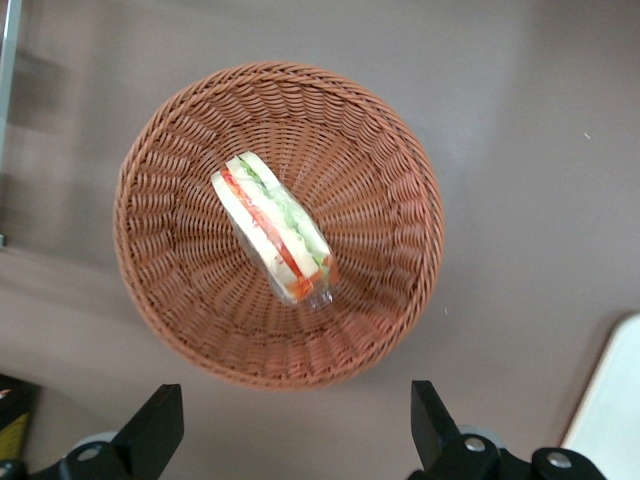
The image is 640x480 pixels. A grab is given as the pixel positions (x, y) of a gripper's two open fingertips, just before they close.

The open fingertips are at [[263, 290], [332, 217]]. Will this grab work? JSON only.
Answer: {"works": true}

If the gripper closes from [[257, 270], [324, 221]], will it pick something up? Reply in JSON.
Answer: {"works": true}

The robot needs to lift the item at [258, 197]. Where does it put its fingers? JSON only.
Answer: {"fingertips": [[255, 265], [321, 218]]}

